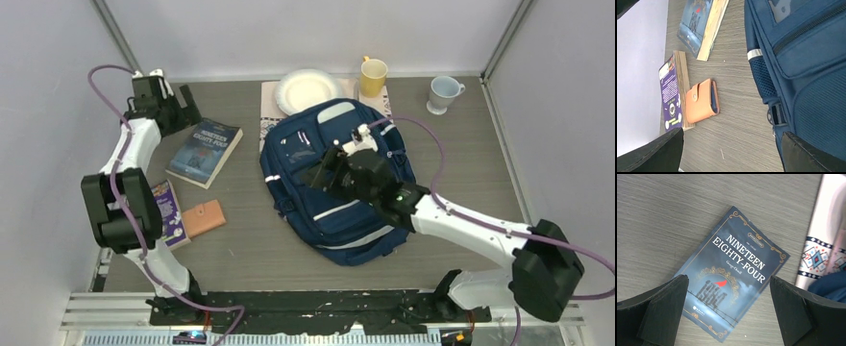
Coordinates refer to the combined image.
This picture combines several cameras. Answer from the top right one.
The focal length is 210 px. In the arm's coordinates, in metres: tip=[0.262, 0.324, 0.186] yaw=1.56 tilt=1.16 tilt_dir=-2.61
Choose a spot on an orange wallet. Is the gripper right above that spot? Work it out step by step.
Orange wallet: pixel (701, 101)
Spot straight below the gripper: (809, 128)
Gap right in the picture ≈ -0.273 m
Gap up in the picture ≈ 0.042 m
Picture right, in the arm's axes = (cos(yaw), sin(yaw)) = (cos(1.56), sin(1.56)) = (0.011, 1.000)
Picture up, in the arm's axes = (-sin(yaw), cos(yaw)) = (-1.000, 0.011)
Move = gap right × picture right + gap up × picture up = -0.273 × (0.011, 1.000) + 0.042 × (-1.000, 0.011) = (-0.045, -0.273) m
Target = tip + move = (0.262, 0.324) + (-0.045, -0.273) = (0.217, 0.051) m
Length of the move = √((-0.045)² + (-0.273)²) = 0.277 m
Lined up (within 0.02 m)? 0.277 ≥ 0.02, so no
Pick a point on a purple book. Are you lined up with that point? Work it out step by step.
Purple book: pixel (671, 96)
Spot straight below the gripper: (809, 128)
Gap right in the picture ≈ -0.411 m
Gap up in the picture ≈ 0.060 m
Picture right, in the arm's axes = (cos(yaw), sin(yaw)) = (cos(1.56), sin(1.56)) = (0.011, 1.000)
Picture up, in the arm's axes = (-sin(yaw), cos(yaw)) = (-1.000, 0.011)
Move = gap right × picture right + gap up × picture up = -0.411 × (0.011, 1.000) + 0.060 × (-1.000, 0.011) = (-0.065, -0.410) m
Target = tip + move = (0.262, 0.324) + (-0.065, -0.410) = (0.197, -0.086) m
Length of the move = √((-0.065)² + (-0.410)²) = 0.415 m
Lined up (within 0.02 m)? 0.415 ≥ 0.02, so no
